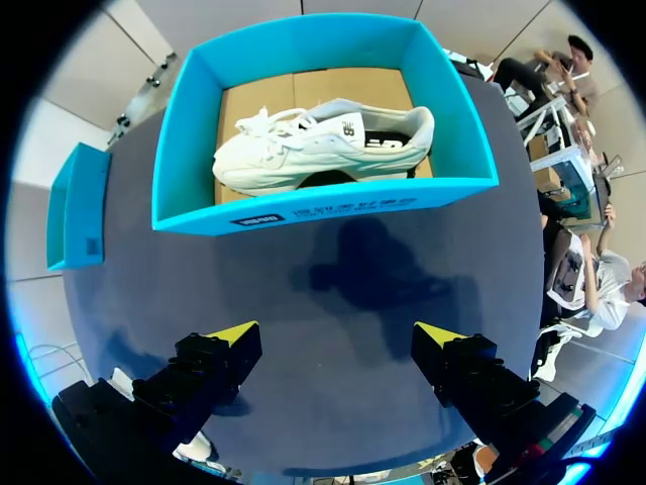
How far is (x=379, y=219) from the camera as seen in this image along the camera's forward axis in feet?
1.004

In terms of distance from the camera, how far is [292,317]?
304 mm

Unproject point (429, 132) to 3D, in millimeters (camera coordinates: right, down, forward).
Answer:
(101, -126, 191)

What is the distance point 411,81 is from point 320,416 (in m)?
0.642

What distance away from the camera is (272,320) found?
30.3 cm

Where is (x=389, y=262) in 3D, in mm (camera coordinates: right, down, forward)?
(77, 20, 307)

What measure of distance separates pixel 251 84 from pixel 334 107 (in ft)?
0.789

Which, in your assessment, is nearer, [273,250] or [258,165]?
[258,165]

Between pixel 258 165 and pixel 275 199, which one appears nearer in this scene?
pixel 275 199

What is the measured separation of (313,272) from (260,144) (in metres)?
0.187

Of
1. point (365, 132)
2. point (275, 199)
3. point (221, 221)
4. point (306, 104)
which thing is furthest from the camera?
point (306, 104)

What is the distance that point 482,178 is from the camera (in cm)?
18.9

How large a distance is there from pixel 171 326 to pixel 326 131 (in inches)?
16.65

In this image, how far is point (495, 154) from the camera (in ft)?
1.023

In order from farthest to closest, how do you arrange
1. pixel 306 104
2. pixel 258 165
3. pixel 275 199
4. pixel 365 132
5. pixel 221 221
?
pixel 306 104 > pixel 365 132 > pixel 258 165 > pixel 221 221 > pixel 275 199

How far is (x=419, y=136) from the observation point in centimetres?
19.7

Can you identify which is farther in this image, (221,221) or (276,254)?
(276,254)

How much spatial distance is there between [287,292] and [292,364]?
0.405ft

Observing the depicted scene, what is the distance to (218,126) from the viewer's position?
29.2 centimetres

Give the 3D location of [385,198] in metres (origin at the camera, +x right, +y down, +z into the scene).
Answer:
(0.049, -0.050, 0.206)

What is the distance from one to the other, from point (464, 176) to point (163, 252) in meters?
0.498

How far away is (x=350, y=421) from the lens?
30.9 cm

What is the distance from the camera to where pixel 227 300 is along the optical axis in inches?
11.85
